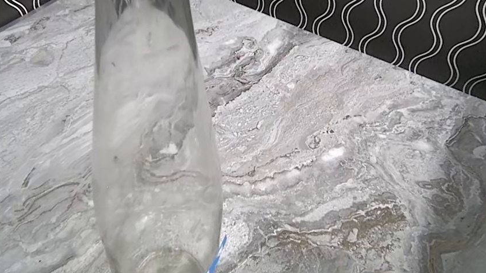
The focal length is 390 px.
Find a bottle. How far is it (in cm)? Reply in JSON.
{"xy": [157, 165], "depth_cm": 17.5}
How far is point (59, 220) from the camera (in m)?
0.361
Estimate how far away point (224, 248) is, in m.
0.357
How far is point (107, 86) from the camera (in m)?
0.154
